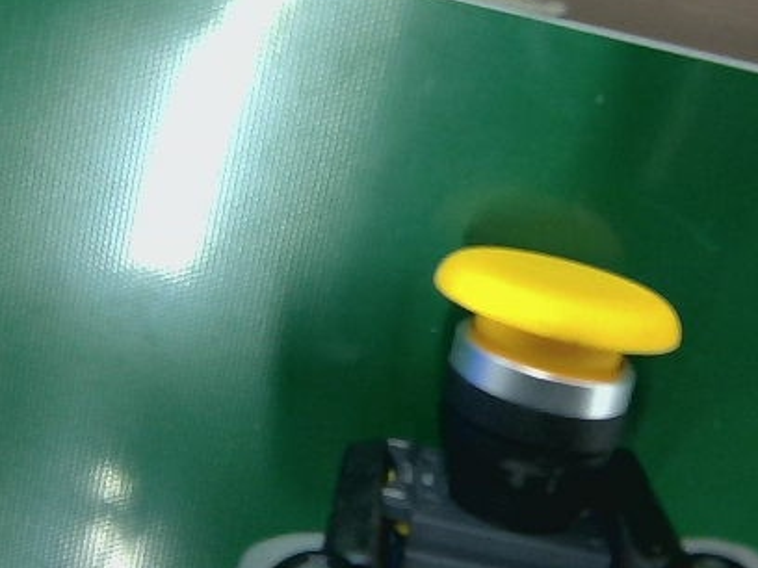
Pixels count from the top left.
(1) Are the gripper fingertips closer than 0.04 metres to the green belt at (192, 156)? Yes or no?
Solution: no
